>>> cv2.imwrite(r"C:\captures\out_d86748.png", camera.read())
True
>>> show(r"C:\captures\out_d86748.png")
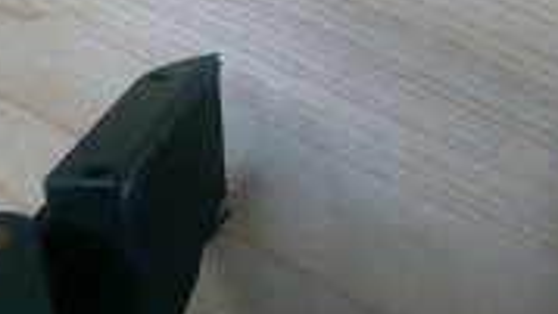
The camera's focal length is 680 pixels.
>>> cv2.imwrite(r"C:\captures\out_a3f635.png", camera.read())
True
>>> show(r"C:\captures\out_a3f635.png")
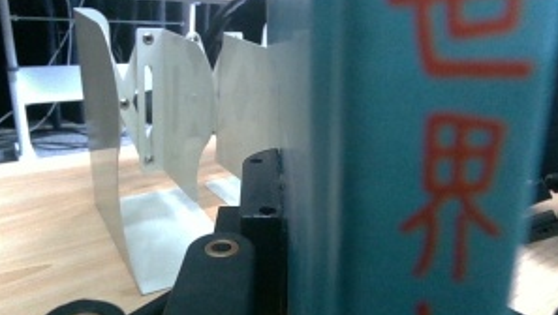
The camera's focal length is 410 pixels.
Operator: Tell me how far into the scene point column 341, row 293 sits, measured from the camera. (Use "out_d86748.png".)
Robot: 10 centimetres
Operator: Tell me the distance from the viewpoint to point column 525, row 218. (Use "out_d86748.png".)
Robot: 10 centimetres
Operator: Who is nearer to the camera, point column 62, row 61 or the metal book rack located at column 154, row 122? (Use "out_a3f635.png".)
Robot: the metal book rack located at column 154, row 122
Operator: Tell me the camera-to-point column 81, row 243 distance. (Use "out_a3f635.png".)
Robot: 32 centimetres
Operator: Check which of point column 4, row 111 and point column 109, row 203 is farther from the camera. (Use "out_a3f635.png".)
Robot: point column 4, row 111
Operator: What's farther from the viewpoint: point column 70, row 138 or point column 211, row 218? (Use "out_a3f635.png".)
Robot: point column 70, row 138
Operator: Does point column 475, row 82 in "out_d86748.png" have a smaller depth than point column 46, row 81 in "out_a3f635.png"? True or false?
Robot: true
